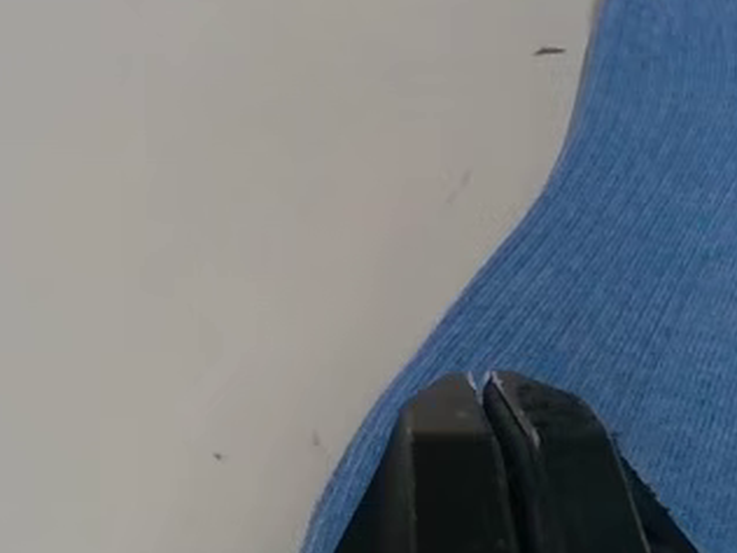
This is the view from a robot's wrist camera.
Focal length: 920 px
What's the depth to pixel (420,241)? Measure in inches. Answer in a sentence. It's about 7.1 inches away.
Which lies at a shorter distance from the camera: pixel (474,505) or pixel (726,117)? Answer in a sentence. Pixel (474,505) is in front.
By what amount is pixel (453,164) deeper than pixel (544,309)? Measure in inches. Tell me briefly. Roughly 1.8 inches.
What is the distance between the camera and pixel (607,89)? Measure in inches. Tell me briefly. Looks like 7.6 inches.
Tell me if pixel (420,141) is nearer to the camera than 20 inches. yes
